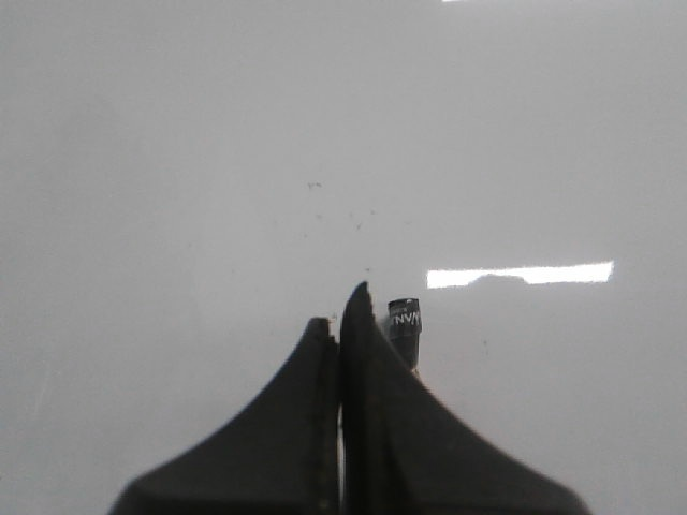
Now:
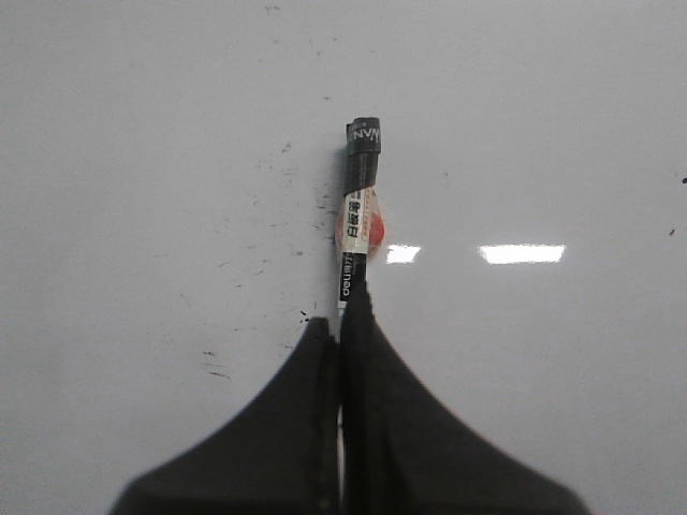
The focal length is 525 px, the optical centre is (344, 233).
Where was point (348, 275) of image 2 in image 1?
hidden
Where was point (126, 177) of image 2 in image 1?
[187, 353]
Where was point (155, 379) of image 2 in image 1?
out of view
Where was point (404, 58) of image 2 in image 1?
[439, 230]
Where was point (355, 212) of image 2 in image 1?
hidden
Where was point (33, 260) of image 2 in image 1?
[107, 433]
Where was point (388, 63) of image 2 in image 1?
[424, 236]
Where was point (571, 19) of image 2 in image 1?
[601, 187]
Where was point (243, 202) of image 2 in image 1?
hidden
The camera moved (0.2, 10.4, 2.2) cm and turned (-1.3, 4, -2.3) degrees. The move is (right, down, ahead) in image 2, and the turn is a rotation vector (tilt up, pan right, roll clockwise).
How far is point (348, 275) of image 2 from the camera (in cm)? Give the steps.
In image 1: hidden, so can't triangulate
Depth ~ 28.8 cm
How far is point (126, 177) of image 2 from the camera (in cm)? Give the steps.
In image 1: (187, 353)
Lens distortion: small
Corrected for the turn = (187, 353) rotated by (1.3, -4, 2.3) degrees = (142, 336)
Shift in y = 336 - 177 = 159 px
Pixels from centre = 336 - 233 = 103 px
Depth = (focal length * move down - pixels from centre * move ahead) / shift = (525 * 10.4 - 103 * 2.2) / 159 = (5460 - 226.6) / 159 = 5233.4 / 159 = 32.9 cm
